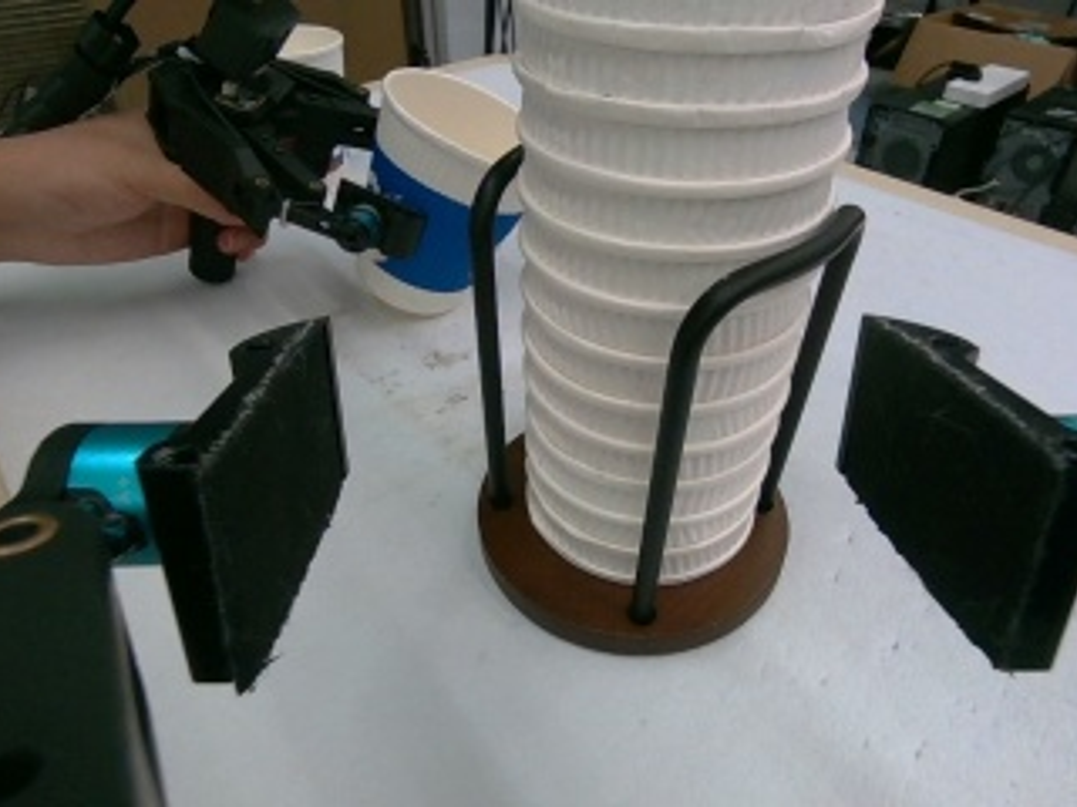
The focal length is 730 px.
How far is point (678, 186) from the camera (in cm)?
14.7
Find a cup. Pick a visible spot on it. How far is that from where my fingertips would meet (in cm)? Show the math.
Where the fingertips would meet: pixel (592, 444), depth ≈ 11.2 cm
Cup: pixel (422, 277), depth ≈ 34.2 cm
Ahead = object depth − fingertip depth = 34.2 − 11.2 = 23.0 cm
Right of the fingertips ≈ -6.1 cm
Down from the fingertips ≈ -6.5 cm
Straight-line distance = √(ahead² + right² + down²) = √(23.0² + (-6.1)² + (-6.5)²) = 24.7 cm
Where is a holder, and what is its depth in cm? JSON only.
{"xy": [610, 617], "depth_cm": 21.9}
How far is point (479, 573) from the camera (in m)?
0.247
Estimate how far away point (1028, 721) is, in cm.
20.5
